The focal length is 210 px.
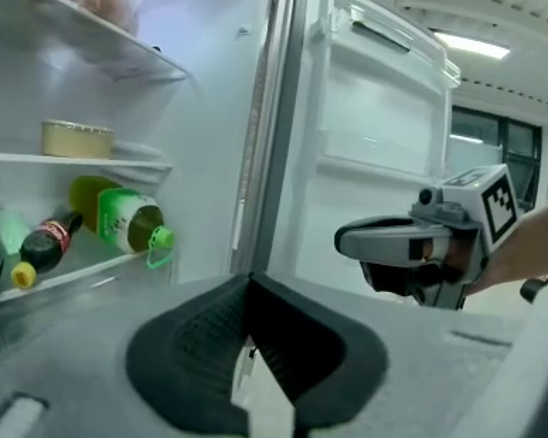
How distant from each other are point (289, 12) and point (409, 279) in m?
0.455

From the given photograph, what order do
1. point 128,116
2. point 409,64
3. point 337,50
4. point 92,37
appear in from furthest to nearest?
point 128,116
point 409,64
point 337,50
point 92,37

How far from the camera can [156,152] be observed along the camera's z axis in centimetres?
40.2

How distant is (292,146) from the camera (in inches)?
13.26

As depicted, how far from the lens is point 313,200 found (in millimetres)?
384

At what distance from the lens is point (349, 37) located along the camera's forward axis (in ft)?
0.929

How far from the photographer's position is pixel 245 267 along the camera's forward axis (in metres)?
0.392

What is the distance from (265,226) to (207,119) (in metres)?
0.228

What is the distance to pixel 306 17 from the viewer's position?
0.895 ft

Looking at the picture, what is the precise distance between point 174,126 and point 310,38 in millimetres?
317

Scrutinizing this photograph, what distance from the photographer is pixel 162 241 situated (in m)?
0.342

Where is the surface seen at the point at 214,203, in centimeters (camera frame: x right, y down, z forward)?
(-11.1, -2.7, 38.9)

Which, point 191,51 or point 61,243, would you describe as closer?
point 61,243

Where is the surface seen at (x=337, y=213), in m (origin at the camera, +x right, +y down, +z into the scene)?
(0.123, -0.009, 0.411)

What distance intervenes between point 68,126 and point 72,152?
0.036m

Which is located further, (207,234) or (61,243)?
(207,234)

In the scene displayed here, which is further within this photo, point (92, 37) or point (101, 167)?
point (101, 167)

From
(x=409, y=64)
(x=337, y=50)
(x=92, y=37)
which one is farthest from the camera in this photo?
(x=409, y=64)

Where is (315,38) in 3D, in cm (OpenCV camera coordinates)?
(7.9, -30.1, 28.2)

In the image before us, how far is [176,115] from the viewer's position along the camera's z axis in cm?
37.6

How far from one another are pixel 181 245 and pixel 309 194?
279 mm

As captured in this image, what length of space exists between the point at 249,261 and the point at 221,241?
0.217ft

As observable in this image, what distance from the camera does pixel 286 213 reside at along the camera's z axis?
366 millimetres
